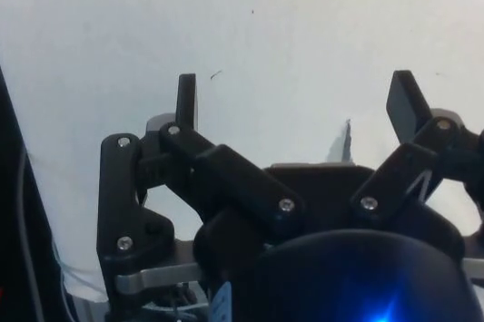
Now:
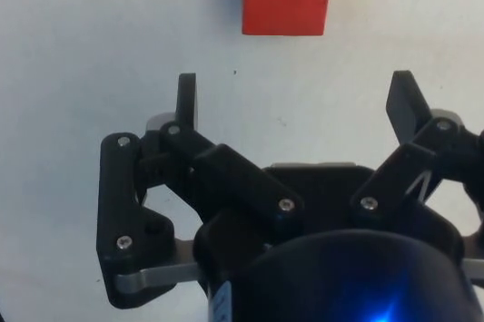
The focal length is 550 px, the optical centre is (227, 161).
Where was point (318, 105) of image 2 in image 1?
[316, 42]
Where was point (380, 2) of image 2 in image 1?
out of view
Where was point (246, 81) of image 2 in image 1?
[261, 19]
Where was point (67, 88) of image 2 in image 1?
[123, 20]
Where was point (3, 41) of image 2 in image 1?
out of view
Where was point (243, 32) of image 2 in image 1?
out of view
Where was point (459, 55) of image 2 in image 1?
[426, 3]
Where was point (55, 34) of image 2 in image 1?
out of view
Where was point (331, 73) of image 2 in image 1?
[328, 14]
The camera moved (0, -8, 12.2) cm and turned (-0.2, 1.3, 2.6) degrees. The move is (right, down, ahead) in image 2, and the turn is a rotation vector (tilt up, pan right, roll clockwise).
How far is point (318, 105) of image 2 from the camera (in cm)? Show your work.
In image 1: (316, 42)
Lens distortion: small
With the camera's turn undone = (316, 42) rotated by (0.2, -1.3, -2.6) degrees = (298, 37)
Shift in y = 37 - 105 = -68 px
Pixels from centre = 37 - 161 = -124 px
Depth = (focal length * move down - pixels from centre * move ahead) / shift = (550 * (-8) - (-124) * 12.2) / (-68) = (-4400 - (-1512.8)) / (-68) = -2887.2 / (-68) = 42.5 cm
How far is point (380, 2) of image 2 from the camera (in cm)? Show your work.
In image 1: out of view, so can't triangulate
Depth: about 36.8 cm
